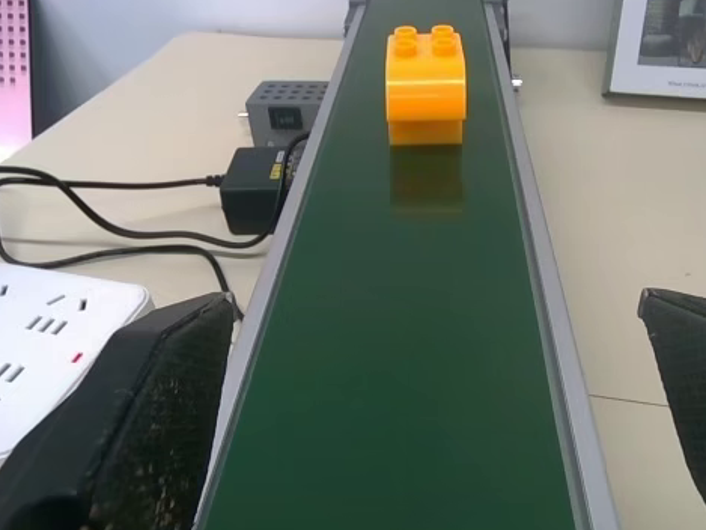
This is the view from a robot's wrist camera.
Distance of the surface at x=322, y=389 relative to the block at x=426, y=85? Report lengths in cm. ~13.6 cm
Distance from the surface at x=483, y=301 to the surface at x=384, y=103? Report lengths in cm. ~15.1 cm
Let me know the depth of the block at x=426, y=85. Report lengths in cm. ~23.6 cm
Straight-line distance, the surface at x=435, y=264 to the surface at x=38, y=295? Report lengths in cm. ~18.3 cm
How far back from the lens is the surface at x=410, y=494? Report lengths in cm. ~13.2 cm
